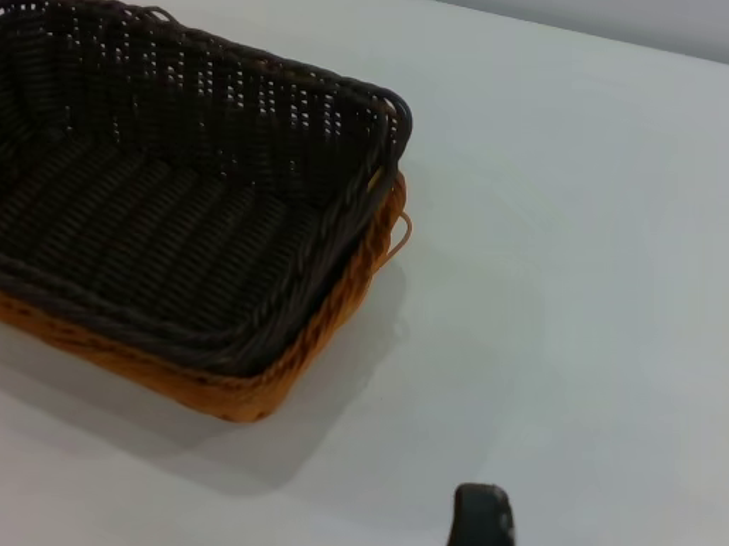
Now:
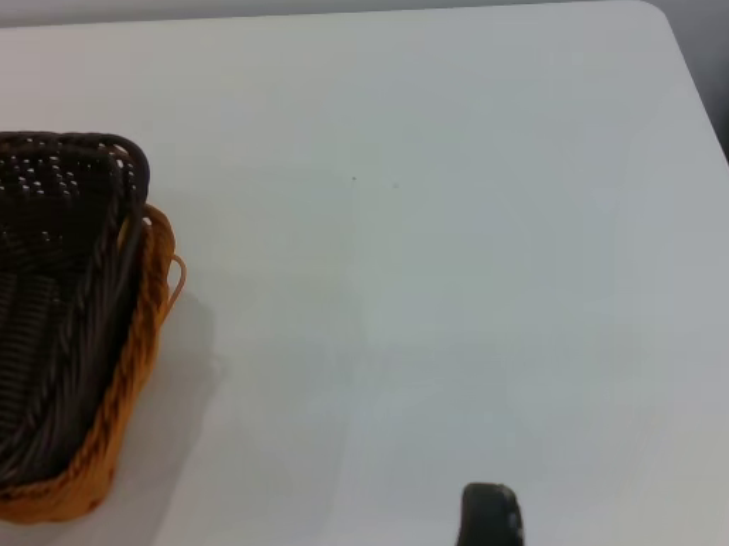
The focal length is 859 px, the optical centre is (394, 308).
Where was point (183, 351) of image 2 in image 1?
[375, 306]
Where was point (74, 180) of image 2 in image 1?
[339, 121]
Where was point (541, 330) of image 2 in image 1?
[726, 399]
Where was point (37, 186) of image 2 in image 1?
[304, 117]
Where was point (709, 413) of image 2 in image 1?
out of view
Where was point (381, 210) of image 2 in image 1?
[597, 234]
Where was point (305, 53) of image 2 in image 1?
[566, 66]
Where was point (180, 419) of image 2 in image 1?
[356, 366]
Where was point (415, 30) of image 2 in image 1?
[681, 73]
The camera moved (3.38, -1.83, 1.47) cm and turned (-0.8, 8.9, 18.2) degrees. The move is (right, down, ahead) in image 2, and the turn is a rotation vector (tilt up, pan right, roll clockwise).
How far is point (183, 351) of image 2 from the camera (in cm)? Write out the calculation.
Match in image 1: (375, 306)
Lens distortion: small
With the camera's turn undone = (375, 306) rotated by (0.8, -8.9, -18.2) degrees = (241, 321)
Disparity in x = 241 - 183 = 58 px
Pixels from centre = 241 - 394 = -153 px
Depth = (focal length * move right - pixels from centre * move ahead) / disparity = (859 * 3.38 - (-153) * 1.47) / 58 = (2903.42 - (-224.91)) / 58 = 3128.33 / 58 = 53.9 cm
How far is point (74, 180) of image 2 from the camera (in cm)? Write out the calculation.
Match in image 1: (339, 121)
Lens distortion: small
With the camera's turn undone = (339, 121) rotated by (0.8, -8.9, -18.2) degrees = (144, 152)
Disparity in x = 144 - 74 = 70 px
Pixels from centre = 144 - 394 = -250 px
Depth = (focal length * move right - pixels from centre * move ahead) / disparity = (859 * 3.38 - (-250) * 1.47) / 70 = (2903.42 - (-367.5)) / 70 = 3270.92 / 70 = 46.7 cm
